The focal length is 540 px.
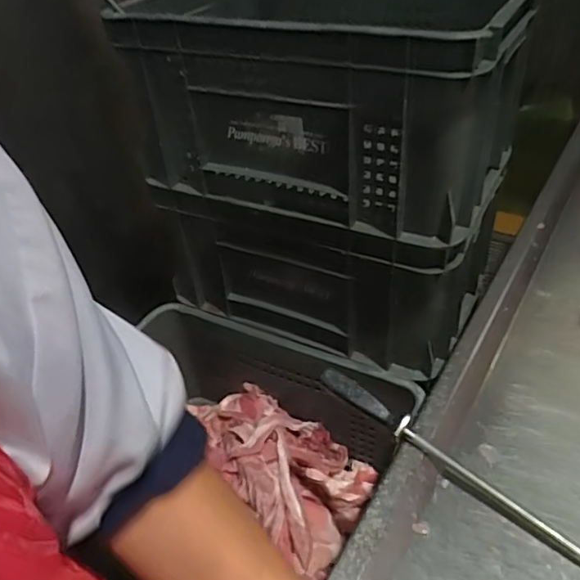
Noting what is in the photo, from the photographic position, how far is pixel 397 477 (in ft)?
1.92

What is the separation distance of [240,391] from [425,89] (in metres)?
0.65

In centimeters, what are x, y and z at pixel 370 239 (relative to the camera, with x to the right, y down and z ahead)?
(10.4, -6.6, 69.3)

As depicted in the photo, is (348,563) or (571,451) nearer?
(348,563)

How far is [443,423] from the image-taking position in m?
0.66

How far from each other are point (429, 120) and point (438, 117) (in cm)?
1.1

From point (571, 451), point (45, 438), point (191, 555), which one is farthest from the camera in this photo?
point (571, 451)

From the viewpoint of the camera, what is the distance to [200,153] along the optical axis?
2.470 ft

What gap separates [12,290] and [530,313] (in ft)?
2.46

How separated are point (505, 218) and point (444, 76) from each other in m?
1.84

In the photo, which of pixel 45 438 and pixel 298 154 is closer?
pixel 45 438

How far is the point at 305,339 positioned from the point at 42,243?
632 mm

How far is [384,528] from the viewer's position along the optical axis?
21.49 inches

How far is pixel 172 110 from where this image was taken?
0.72 meters

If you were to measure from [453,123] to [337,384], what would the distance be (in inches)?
12.98

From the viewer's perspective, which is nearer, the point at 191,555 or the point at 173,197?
the point at 191,555

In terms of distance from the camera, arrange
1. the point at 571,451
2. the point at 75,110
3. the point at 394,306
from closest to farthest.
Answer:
the point at 571,451, the point at 394,306, the point at 75,110

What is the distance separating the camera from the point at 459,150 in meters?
0.63

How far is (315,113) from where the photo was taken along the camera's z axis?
633 millimetres

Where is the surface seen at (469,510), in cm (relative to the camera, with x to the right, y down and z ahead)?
(19.2, 23.6, 57.8)

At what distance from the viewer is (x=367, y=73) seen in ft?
1.85

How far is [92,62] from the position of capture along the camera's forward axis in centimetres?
89.1

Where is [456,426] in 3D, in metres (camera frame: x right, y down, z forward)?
(0.202, 0.166, 0.653)
